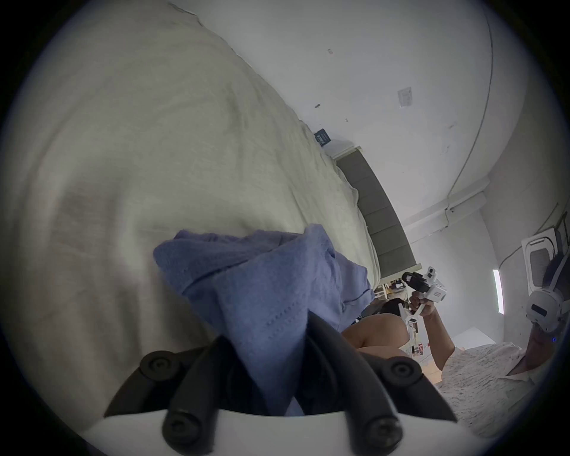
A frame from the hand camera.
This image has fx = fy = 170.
- Distance from camera to point (337, 132): does it exceed 3000 mm?
- No
- Could you estimate how far point (219, 207) is from the camera, in millimetres?
- Close to 134 mm.
- What depth does the camera see point (201, 305) at, in millimetres?
- I'd say 76 mm.
- Next: point (335, 138) or point (213, 126), which is closer to the camera?
- Point (213, 126) is in front.
- Compute the depth of point (247, 188) in camera coordinates. Give it in millimetres.
- 179 mm.
- Camera-to-point (370, 271) range, in millimetres?
- It's 883 mm away.
